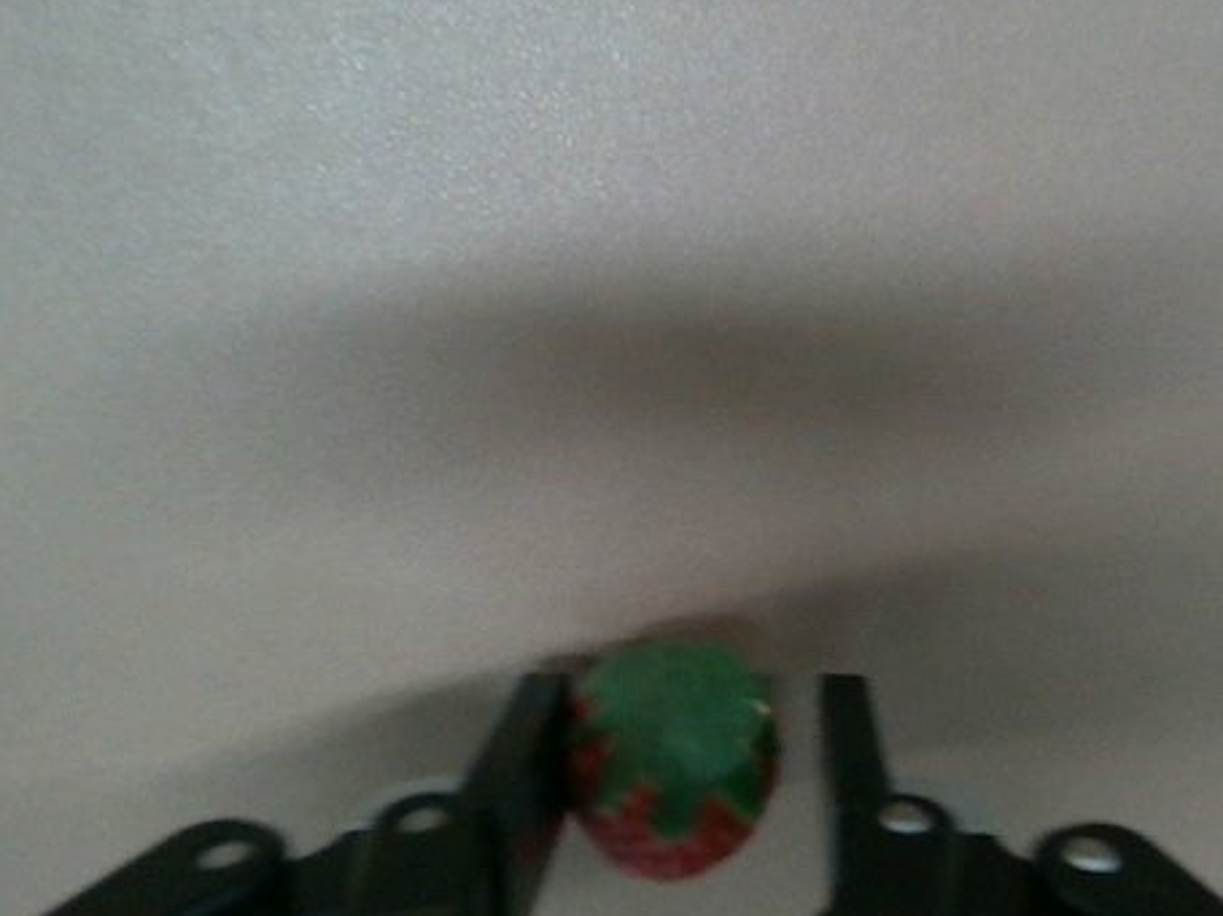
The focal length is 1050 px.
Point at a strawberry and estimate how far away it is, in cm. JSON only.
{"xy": [674, 744], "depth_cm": 13.9}
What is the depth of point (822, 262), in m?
0.153
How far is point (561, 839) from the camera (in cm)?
16.0
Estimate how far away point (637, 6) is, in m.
0.145
